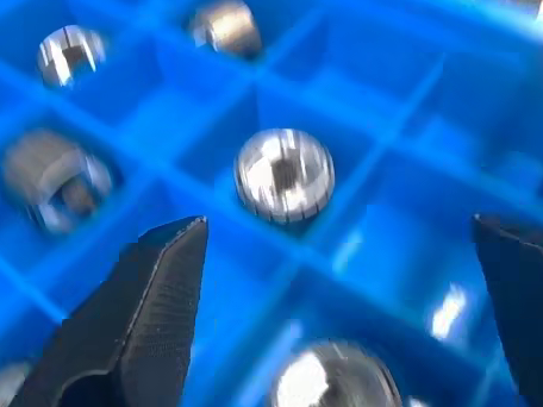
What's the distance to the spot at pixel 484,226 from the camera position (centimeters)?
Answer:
approximately 9.7 centimeters
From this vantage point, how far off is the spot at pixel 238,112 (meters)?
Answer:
approximately 0.179 meters
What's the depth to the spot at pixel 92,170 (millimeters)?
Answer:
approximately 165 millimeters
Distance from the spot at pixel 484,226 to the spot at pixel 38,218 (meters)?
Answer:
approximately 0.141 meters
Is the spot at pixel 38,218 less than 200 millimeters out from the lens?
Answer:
yes
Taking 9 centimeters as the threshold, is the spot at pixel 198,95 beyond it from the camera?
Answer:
yes
